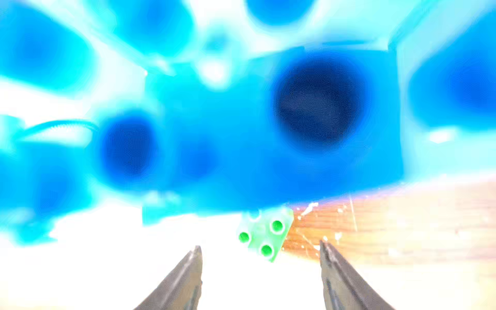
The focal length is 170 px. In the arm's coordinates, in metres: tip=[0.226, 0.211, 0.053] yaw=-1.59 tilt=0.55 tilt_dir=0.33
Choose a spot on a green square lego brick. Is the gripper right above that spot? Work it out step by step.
Green square lego brick: at (264, 227)
Going straight down, the gripper lands at: (262, 243)
Error right in the image ~ 0.001 m
Error up in the image ~ 0.009 m
Image right, in the arm's axes = (cos(yaw), sin(yaw)) = (cos(-1.59), sin(-1.59)) = (-0.019, -1.000)
Image up, in the arm's axes = (-sin(yaw), cos(yaw)) = (1.000, -0.019)
Move = error right * image right + error up * image up = 0.001 * (-0.019, -1.000) + 0.009 * (1.000, -0.019) = (0.009, -0.001) m
New position = tip + move = (0.226, 0.211) + (0.009, -0.001) = (0.235, 0.210) m
Length of the move = sqrt(0.009**2 + (-0.001)**2) = 0.009 m
Lined up (within 0.02 m)? 0.009 < 0.02, so yes
